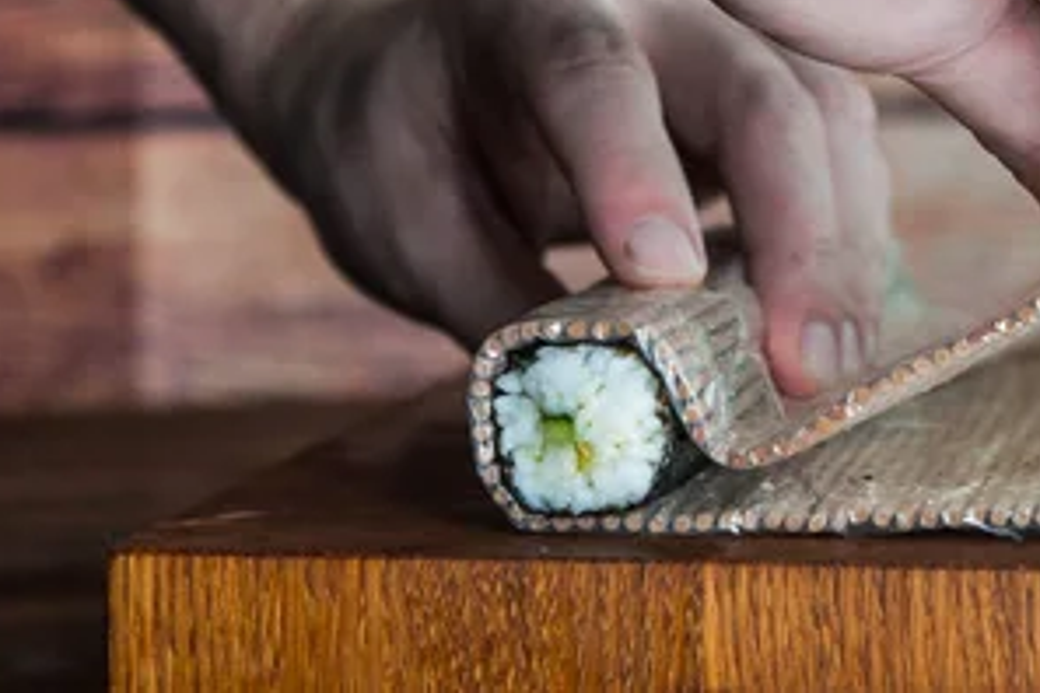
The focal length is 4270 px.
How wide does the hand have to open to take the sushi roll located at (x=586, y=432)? 0.036 meters
